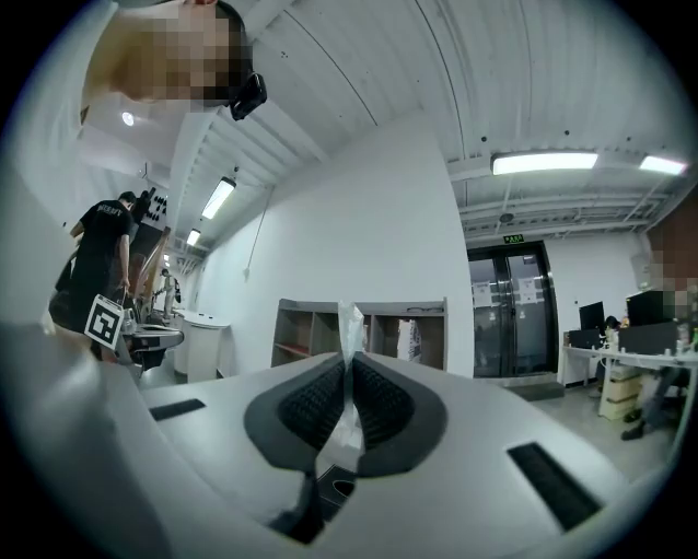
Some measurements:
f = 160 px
Checking: how far is the spot at [368, 258] from my camera right now? Reply in plain English.

The camera is 0.85 meters from the spot at [368, 258].

Checking: how far is the spot at [435, 375] from my camera right now? Reply in plain English.

The camera is 0.07 meters from the spot at [435, 375].

Checking: how far is the spot at [234, 255] from my camera right now? Reply in plain English.

The camera is 2.18 meters from the spot at [234, 255].

Checking: how far is the spot at [457, 187] from my camera right now? Reply in plain English.

The camera is 1.71 meters from the spot at [457, 187].

Checking: how far is the spot at [269, 251] from my camera right now? Reply in plain English.

The camera is 1.51 meters from the spot at [269, 251].

Checking: how far is the spot at [473, 150] from my camera right now? Reply in plain English.

The camera is 1.18 meters from the spot at [473, 150].

How far away from the viewer does the spot at [485, 178] sit? Reply in plain English.

The spot at [485, 178] sits about 1.46 meters away.

